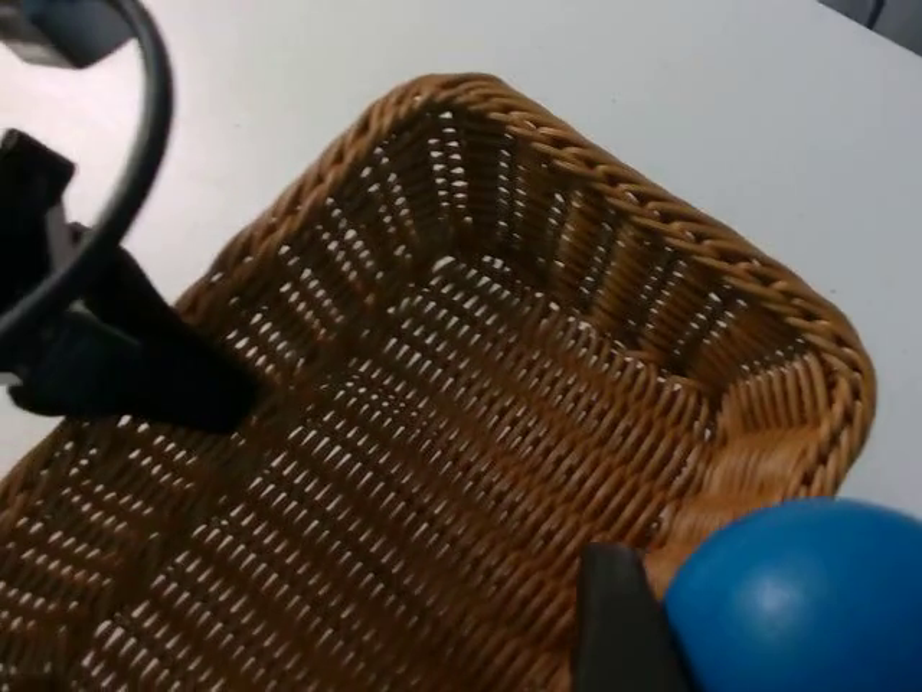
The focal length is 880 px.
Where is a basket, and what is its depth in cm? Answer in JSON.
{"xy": [520, 359], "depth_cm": 41.3}
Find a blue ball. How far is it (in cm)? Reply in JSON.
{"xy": [798, 599], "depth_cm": 9.4}
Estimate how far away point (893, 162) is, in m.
0.489
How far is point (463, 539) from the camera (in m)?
0.380
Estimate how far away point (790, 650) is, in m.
0.092
